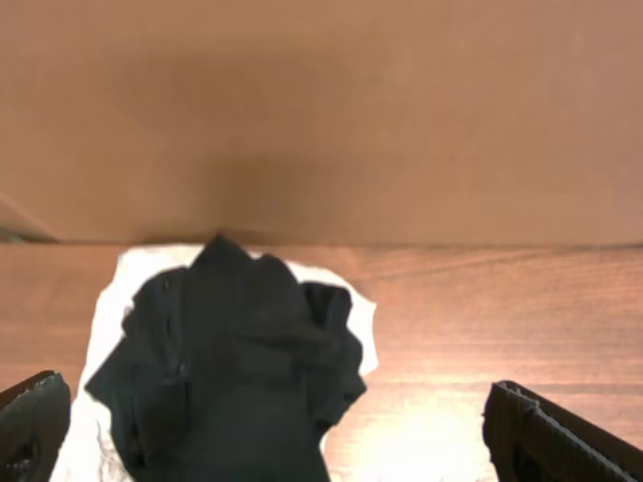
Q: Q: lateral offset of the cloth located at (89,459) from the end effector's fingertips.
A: About 0.156 metres to the left.
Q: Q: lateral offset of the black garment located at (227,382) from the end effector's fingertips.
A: About 0.041 metres to the left.
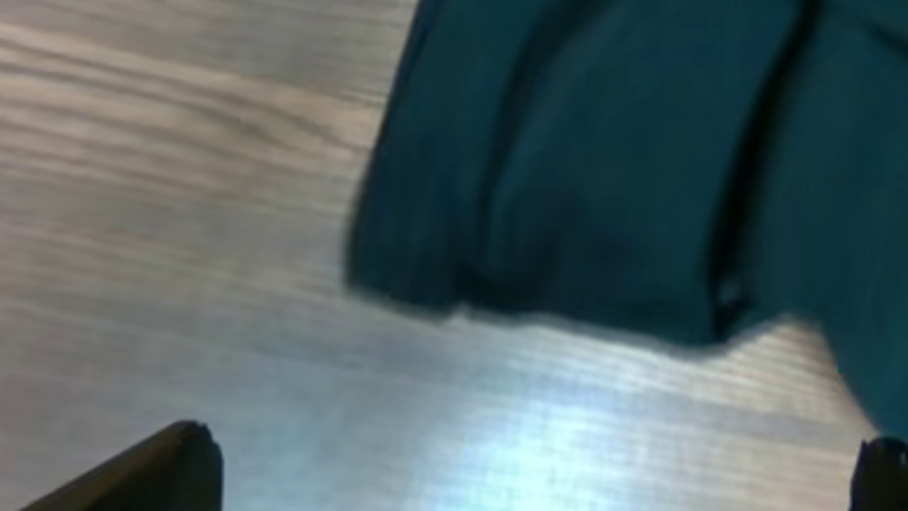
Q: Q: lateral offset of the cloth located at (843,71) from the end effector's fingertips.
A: About 0.090 metres to the right.
